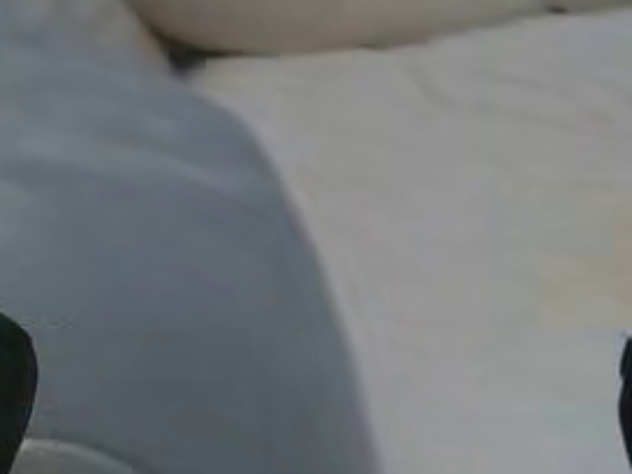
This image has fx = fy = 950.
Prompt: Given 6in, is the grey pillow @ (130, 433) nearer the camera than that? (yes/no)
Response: no

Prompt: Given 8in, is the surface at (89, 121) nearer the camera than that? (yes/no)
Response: no

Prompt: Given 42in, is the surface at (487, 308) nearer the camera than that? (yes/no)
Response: yes

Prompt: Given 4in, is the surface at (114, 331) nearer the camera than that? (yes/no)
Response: no

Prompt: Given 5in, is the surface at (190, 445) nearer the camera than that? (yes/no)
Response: no

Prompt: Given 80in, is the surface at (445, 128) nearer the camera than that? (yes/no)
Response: yes

